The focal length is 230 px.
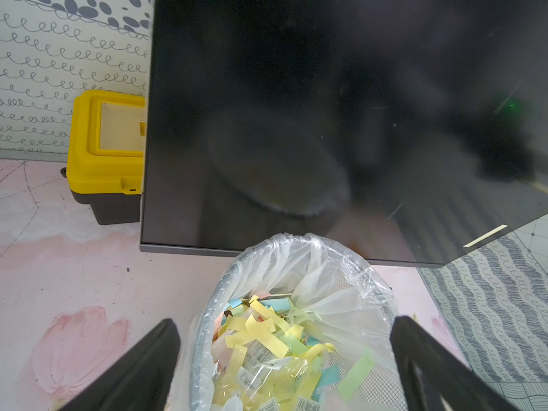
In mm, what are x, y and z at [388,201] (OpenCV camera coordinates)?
(141, -5, 275)

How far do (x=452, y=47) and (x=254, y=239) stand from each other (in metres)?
0.26

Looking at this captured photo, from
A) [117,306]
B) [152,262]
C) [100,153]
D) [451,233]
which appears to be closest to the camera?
[100,153]

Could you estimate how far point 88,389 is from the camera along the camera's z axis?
0.07 meters

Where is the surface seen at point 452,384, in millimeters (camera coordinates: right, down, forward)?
(49, 46, 62)

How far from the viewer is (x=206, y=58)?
0.13 metres

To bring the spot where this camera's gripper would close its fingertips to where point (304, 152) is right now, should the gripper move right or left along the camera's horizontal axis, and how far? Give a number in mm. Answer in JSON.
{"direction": "right", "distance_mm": 22}

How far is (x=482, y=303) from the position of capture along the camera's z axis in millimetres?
653

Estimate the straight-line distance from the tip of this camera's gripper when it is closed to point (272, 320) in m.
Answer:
0.29

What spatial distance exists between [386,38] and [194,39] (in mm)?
113

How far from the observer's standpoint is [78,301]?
39.0cm

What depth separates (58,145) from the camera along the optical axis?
1.645ft

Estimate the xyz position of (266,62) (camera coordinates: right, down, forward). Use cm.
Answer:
(-0.4, -8.1, 13.8)

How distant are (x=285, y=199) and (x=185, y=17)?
162mm

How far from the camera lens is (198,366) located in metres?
0.18

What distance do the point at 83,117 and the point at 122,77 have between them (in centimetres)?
11.7

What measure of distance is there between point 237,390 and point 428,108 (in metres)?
0.35

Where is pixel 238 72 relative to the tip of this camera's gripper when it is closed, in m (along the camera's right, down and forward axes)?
(-0.027, -0.125, 0.045)

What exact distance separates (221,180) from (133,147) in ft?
0.77

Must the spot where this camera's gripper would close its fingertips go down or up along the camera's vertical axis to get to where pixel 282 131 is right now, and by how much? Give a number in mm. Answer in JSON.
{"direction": "up", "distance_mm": 103}

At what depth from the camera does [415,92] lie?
0.543 feet

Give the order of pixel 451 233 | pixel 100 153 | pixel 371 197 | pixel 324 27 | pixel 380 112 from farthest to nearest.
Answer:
1. pixel 451 233
2. pixel 100 153
3. pixel 371 197
4. pixel 380 112
5. pixel 324 27

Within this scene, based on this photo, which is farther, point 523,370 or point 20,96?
point 523,370

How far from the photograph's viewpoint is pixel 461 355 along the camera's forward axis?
65.0 centimetres

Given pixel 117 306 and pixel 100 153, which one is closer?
pixel 100 153

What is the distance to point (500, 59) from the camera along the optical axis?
0.15m

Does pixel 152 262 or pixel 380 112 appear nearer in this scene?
pixel 380 112
